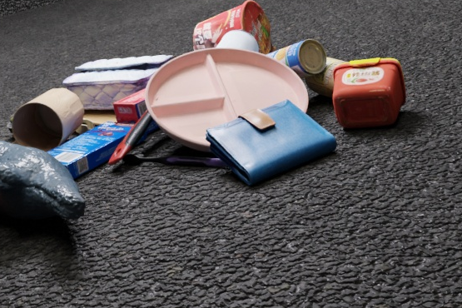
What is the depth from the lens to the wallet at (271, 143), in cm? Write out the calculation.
Edges: (205, 136), (336, 144)
Actual size across the view: about 16.4 cm
Size in pixels = sqrt((336 - 205)^2 + (144 - 136)^2) = 131 px
Focal length: about 760 px
Depth = focal length * actual size / size in pixels = 760 * 16.4 / 131 = 95.1 cm
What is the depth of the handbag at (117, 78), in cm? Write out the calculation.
Edges: (62, 83), (172, 55)
Actual size across the view: about 20.0 cm
Size in pixels = sqrt((172 - 62)^2 + (83 - 55)^2) = 114 px
Depth = focal length * actual size / size in pixels = 760 * 20.0 / 114 = 133.3 cm
